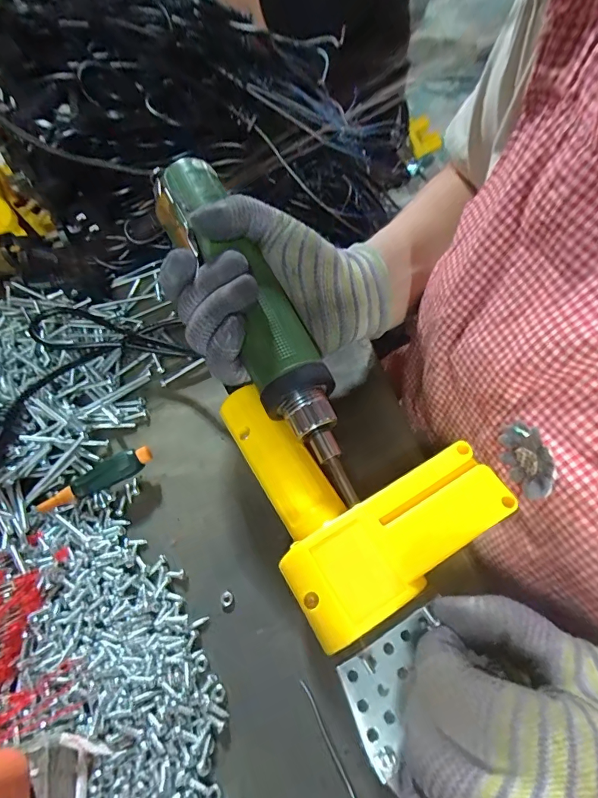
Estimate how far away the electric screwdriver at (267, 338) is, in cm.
24.4
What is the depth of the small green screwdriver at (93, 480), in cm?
27.3
